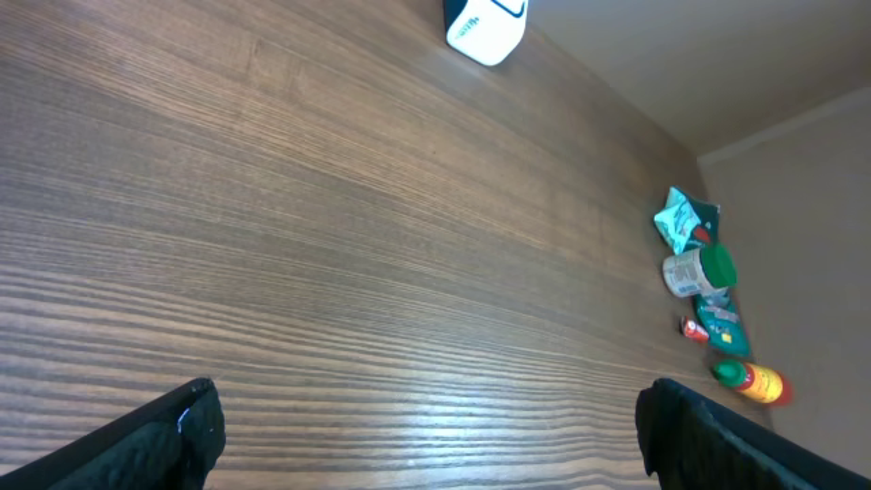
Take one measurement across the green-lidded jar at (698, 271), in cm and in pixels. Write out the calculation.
Physical size ≈ 6.9 cm
Edges: (692, 249), (704, 294)
Size in the image = sqrt((704 - 692)^2 + (294 - 249)^2) = 47 px
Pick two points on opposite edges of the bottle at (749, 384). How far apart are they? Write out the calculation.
Physical size ≈ 5.2 cm
Edges: (745, 397), (758, 365)
Size in the image = sqrt((758 - 745)^2 + (397 - 365)^2) = 35 px
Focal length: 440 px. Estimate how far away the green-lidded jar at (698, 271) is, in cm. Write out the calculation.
Depth = focal length * physical size / size in the image = 440 * 6.9 / 47 = 64.6 cm
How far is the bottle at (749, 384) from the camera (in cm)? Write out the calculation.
Depth = focal length * physical size / size in the image = 440 * 5.2 / 35 = 65.4 cm
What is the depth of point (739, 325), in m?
0.761
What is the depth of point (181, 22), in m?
0.322
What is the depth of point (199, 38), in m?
0.326
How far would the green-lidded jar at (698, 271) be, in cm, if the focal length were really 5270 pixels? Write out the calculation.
Depth = focal length * physical size / size in the image = 5270 * 6.9 / 47 = 773.7 cm
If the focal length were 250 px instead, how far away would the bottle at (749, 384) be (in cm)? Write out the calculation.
Depth = focal length * physical size / size in the image = 250 * 5.2 / 35 = 37.1 cm
